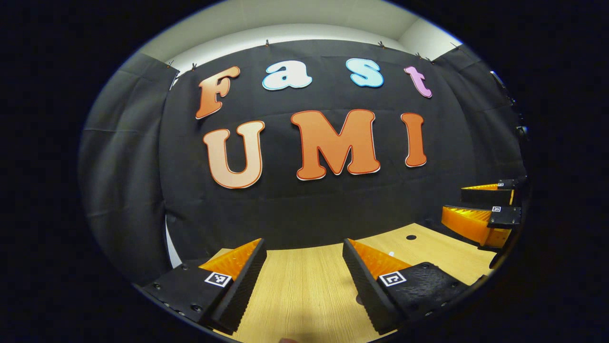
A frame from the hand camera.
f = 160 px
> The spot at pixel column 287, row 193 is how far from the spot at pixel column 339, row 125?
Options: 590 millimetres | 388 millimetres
388 millimetres
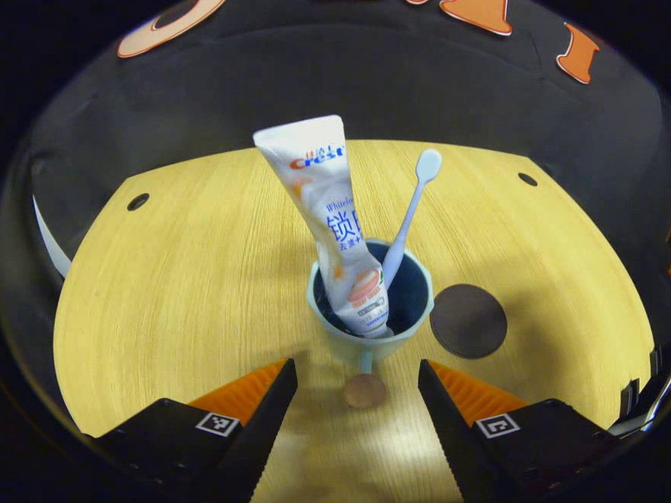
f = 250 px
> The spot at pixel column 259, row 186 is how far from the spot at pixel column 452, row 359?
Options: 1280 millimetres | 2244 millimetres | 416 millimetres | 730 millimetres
416 millimetres
